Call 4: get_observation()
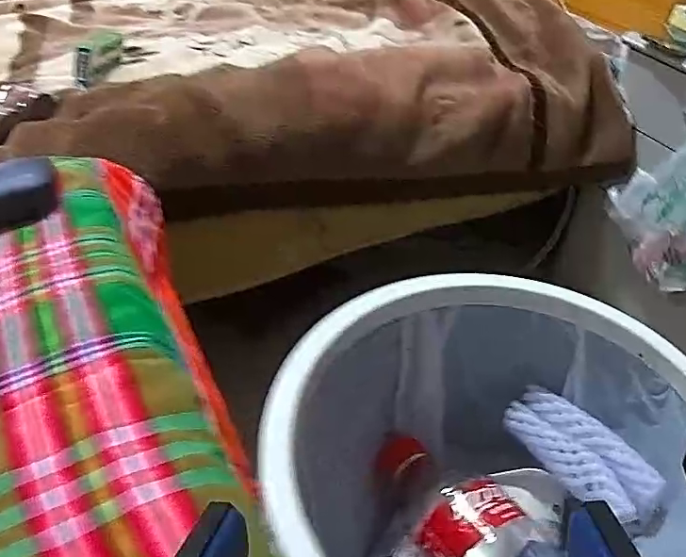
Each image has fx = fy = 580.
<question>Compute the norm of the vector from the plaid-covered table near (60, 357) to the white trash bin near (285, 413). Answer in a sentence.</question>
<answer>A string stretched from the plaid-covered table near (60, 357) to the white trash bin near (285, 413) would measure 11.4 centimetres.</answer>
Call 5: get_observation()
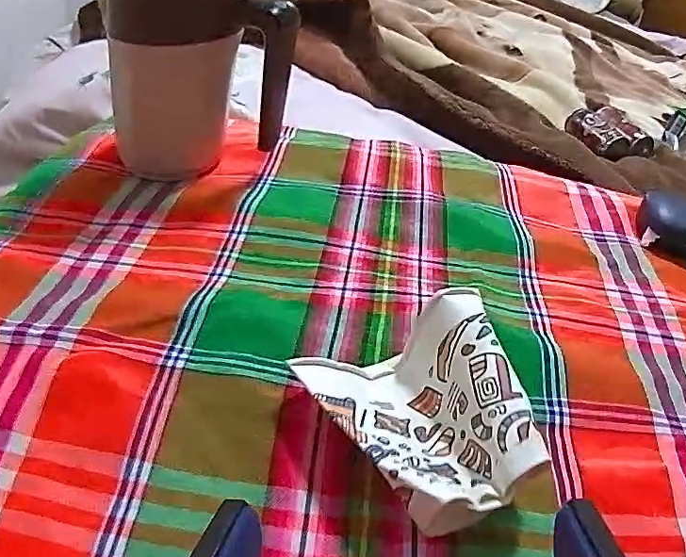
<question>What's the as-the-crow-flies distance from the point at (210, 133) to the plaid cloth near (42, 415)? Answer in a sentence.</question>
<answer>distance from the point at (210, 133) to the plaid cloth near (42, 415) is roughly 20.5 centimetres</answer>
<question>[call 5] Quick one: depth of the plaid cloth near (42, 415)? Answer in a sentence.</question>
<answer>The depth of the plaid cloth near (42, 415) is 19.7 centimetres.</answer>
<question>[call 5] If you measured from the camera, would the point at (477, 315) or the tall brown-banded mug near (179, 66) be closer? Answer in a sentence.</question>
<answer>Of the point at (477, 315) and the tall brown-banded mug near (179, 66), the camera is closer to the point at (477, 315).</answer>
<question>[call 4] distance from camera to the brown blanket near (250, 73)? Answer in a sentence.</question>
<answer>The depth of the brown blanket near (250, 73) is 70.0 centimetres.</answer>
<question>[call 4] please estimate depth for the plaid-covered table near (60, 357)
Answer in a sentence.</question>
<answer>The distance between the lens and the plaid-covered table near (60, 357) is 25.2 centimetres.</answer>
